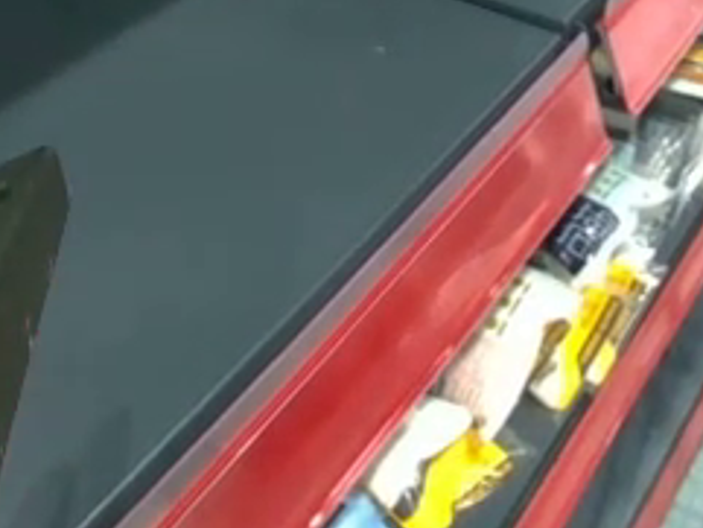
Input: Kindly provide the distance between the shelf located at (252, 36) and the spot at (584, 293). Give it in centimeters.
Output: About 43.3 cm.
Input: So how far away from us is the spot at (263, 48) in this picture? Give it in centimeters.
Output: About 33.9 cm.
Input: Where along the depth axis is the shelf located at (252, 36), counting from the camera? Give it in centimeters.
Output: About 34.4 cm.
Input: How far is the spot at (453, 491) to the spot at (401, 319)? Give it in centimeters.
Output: About 42.1 cm.
Input: I'm trying to figure out if the spot at (584, 293) or the spot at (625, 109) is closer to the camera. Which?
Output: The spot at (625, 109).
Input: What's the camera depth reading for the spot at (401, 319)? Give it in centimeters.
Output: About 27.0 cm.
Input: Please determine how far apart the spot at (109, 474) and the spot at (625, 109) are. Give it in centimeters.
Output: About 23.9 cm.
